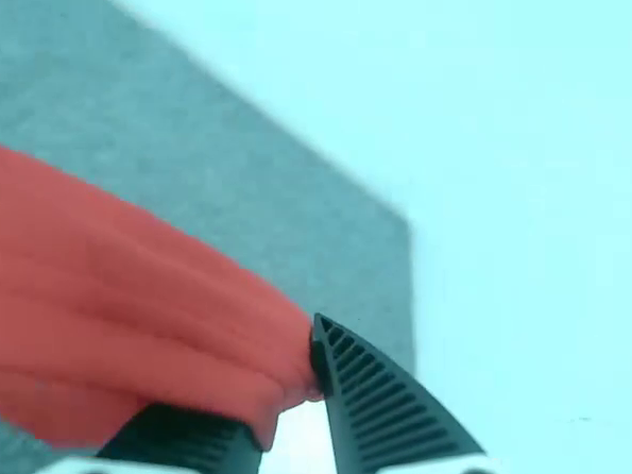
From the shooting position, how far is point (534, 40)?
460mm

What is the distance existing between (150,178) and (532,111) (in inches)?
16.08

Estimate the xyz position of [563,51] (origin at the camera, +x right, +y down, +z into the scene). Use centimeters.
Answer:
(24.4, -18.3, 46.4)

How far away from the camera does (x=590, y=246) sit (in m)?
0.538

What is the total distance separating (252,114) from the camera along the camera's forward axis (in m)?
0.522

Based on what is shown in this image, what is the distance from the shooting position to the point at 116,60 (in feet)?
1.376

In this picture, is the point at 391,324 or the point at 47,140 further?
the point at 391,324

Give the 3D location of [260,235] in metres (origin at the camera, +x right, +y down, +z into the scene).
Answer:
(-0.053, -0.002, 0.462)

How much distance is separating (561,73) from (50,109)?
1.542ft

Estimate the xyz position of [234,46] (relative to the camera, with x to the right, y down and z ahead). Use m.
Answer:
(-0.085, -0.199, 0.503)

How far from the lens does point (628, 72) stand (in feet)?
1.552

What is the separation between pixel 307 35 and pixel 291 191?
0.159 meters

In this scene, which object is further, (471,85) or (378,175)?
(378,175)

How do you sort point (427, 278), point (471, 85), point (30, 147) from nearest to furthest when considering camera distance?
point (30, 147), point (471, 85), point (427, 278)

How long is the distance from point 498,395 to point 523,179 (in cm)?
26.9

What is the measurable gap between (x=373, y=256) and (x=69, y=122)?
349 millimetres

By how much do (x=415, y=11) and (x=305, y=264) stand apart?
266mm

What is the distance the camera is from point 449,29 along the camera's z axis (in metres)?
0.460

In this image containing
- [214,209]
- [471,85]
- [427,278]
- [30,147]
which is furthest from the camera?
[427,278]

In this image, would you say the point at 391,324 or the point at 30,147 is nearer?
the point at 30,147

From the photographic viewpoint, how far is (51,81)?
0.370 m

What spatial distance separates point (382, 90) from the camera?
1.744 feet

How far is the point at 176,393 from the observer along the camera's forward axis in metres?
0.094
